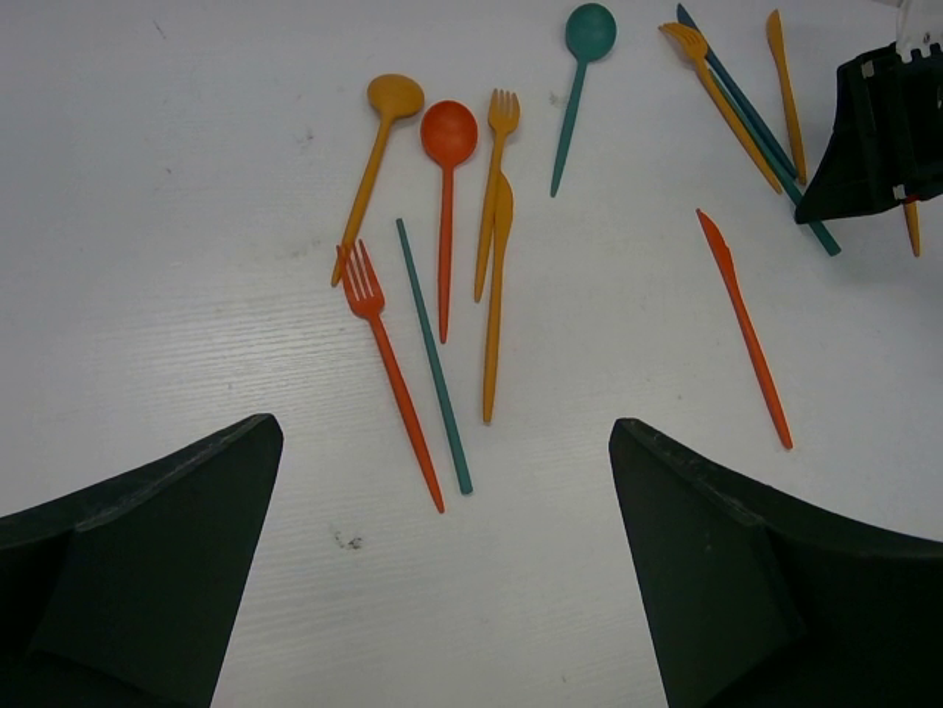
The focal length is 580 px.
Q: If the teal spoon at pixel (590, 30) were moved slightly leftward in the frame, would it get farther from the red fork at pixel (364, 282) in the image?
A: No.
Q: If this image is rotated 90 degrees clockwise, would the yellow spoon at pixel (395, 99) end up above or below the gripper?
A: Above.
